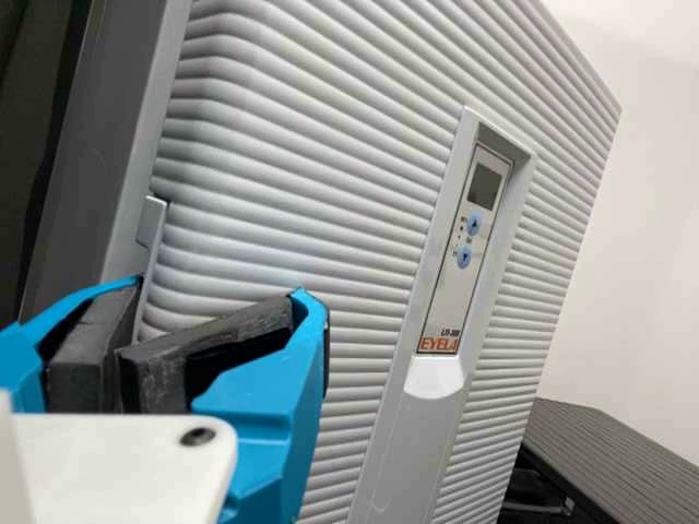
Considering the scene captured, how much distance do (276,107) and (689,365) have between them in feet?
3.041

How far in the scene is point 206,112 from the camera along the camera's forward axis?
0.176 meters

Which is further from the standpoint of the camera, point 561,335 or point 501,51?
point 561,335

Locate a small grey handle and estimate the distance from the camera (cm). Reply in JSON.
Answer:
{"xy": [151, 229], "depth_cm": 18.9}

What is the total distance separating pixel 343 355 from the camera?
0.760 ft

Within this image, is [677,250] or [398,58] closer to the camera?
[398,58]

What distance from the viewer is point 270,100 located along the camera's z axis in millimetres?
186

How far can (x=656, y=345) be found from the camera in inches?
35.31

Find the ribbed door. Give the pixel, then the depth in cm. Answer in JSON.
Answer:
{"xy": [285, 197], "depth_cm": 19.6}

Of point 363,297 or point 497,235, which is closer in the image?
point 363,297

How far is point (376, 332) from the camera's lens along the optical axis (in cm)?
24.1

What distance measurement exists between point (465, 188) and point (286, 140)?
11.1 cm

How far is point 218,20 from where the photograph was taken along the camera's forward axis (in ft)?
0.574

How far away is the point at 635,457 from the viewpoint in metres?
0.471

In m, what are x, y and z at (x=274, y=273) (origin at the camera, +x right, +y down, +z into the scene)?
(-0.029, 0.006, 0.201)

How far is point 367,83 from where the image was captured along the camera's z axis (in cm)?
20.7

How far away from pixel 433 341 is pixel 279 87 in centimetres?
15.8

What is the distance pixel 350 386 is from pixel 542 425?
0.346m

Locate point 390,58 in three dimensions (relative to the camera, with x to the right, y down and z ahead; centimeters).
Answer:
(2.0, -8.6, 21.1)
